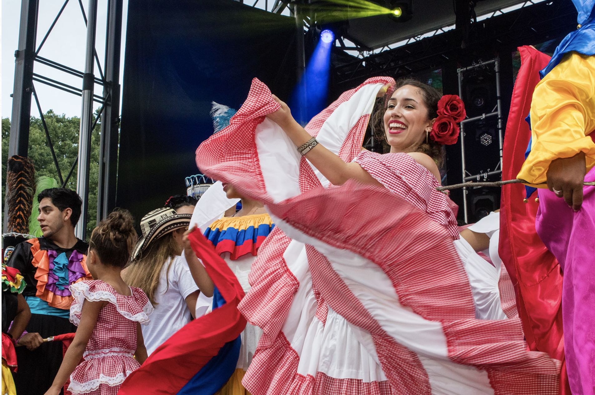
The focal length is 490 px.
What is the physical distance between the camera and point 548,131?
1.20 metres

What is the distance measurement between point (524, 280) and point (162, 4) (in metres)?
5.69

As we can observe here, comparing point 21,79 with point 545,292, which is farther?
point 21,79

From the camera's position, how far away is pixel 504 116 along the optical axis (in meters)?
6.64

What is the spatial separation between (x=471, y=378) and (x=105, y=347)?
1.90 meters

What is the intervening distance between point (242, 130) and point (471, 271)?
3.77 feet

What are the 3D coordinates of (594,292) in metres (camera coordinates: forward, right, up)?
(1.13, 0.68, -0.22)

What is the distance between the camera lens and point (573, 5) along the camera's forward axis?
5.97 meters

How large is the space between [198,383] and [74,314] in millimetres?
877

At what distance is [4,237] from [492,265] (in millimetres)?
3447

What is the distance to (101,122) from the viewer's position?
5688 mm

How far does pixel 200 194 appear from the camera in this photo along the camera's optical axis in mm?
4816

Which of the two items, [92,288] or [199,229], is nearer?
[199,229]

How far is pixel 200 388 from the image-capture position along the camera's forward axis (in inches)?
80.7

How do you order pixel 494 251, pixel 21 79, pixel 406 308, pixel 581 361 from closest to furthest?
pixel 581 361 → pixel 406 308 → pixel 494 251 → pixel 21 79

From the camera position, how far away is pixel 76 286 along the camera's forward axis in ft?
8.10

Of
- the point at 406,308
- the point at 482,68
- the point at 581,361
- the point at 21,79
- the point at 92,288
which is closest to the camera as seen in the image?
the point at 581,361

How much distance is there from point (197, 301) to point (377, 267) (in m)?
1.64

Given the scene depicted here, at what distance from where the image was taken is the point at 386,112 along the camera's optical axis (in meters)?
2.13

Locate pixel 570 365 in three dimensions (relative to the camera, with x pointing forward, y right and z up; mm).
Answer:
(1238, 683, -419)

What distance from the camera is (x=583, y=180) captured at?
1163mm

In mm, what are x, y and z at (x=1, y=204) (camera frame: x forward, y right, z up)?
(3369, -2018, -50)

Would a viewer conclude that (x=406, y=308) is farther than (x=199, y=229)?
No
